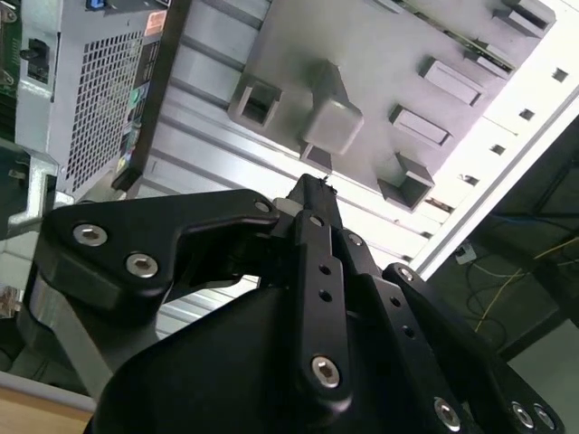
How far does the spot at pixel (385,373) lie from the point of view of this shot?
about 7.6 centimeters
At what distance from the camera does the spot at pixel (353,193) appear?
about 39.4 centimeters
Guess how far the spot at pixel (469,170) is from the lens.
about 37.4 centimeters
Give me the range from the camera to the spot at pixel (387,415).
about 6.8 centimeters
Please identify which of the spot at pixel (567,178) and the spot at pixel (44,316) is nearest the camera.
the spot at pixel (44,316)
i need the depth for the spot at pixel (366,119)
about 34.2 centimeters
